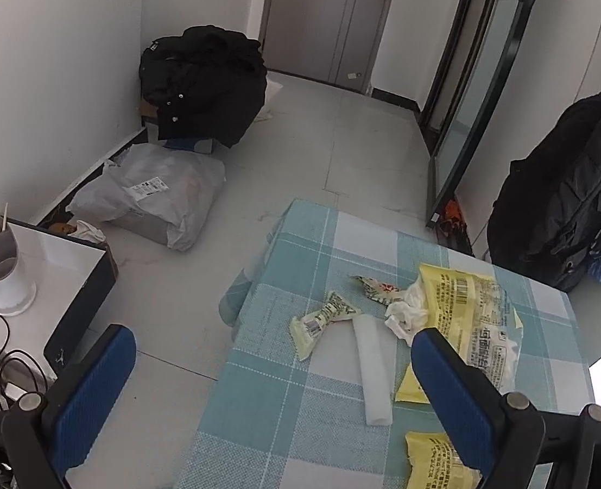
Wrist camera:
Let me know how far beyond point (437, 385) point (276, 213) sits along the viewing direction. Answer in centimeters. ~96.5cm
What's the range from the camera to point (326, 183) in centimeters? ~125.1cm
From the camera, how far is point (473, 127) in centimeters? ~90.3cm
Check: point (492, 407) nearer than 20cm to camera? Yes
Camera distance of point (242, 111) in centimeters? ~99.1cm
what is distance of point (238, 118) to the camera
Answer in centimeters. ~98.8cm
